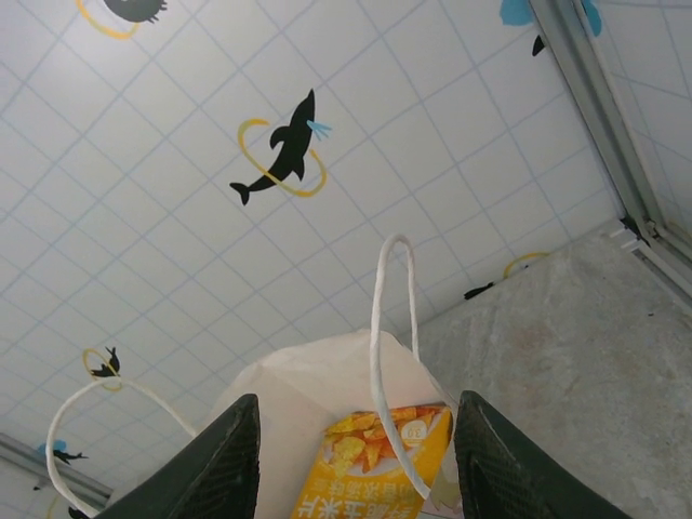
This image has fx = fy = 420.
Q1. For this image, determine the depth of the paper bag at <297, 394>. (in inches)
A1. 14.4

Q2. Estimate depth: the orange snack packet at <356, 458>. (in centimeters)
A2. 32.3

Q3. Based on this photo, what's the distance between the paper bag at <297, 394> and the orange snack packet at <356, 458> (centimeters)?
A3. 7.6

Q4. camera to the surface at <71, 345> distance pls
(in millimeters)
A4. 736

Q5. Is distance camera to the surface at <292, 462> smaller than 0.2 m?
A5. Nope

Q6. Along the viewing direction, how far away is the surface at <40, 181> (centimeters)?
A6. 57.3

